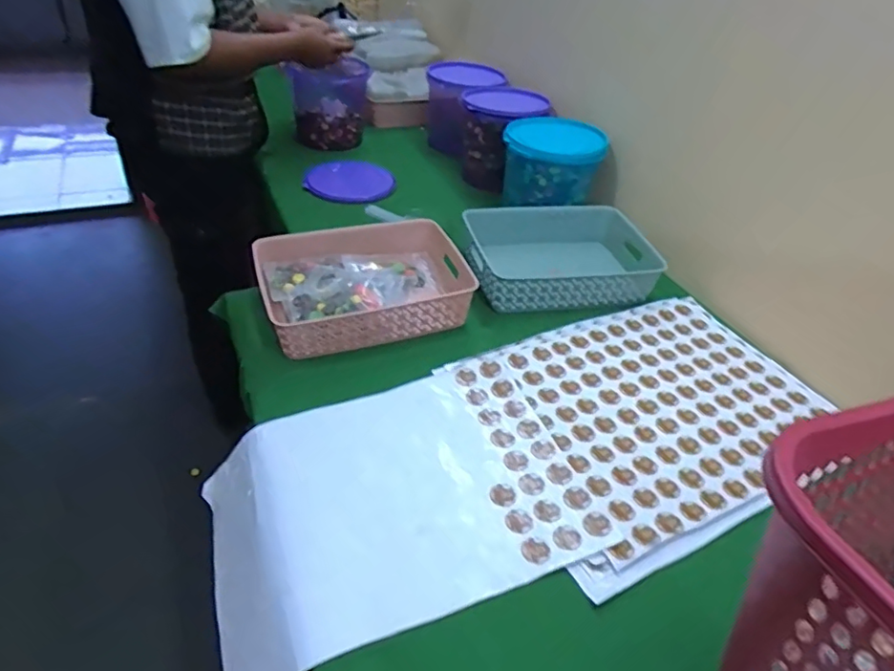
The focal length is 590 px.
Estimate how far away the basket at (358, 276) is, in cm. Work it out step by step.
Endpoints: (263, 305), (470, 267)
Physical size ~ 34.6 cm
Apparent size = sqrt((470 - 263)**2 + (305 - 267)**2) = 210 px
Distance from the camera = focal length * physical size / apparent size = 590 * 34.6 / 210 = 97.2 cm
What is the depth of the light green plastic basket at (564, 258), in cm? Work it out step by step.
Endpoints: (469, 264), (658, 252)
Physical size ~ 34.6 cm
Apparent size = sqrt((658 - 469)**2 + (264 - 252)**2) = 189 px
Distance from the camera = focal length * physical size / apparent size = 590 * 34.6 / 189 = 108.0 cm
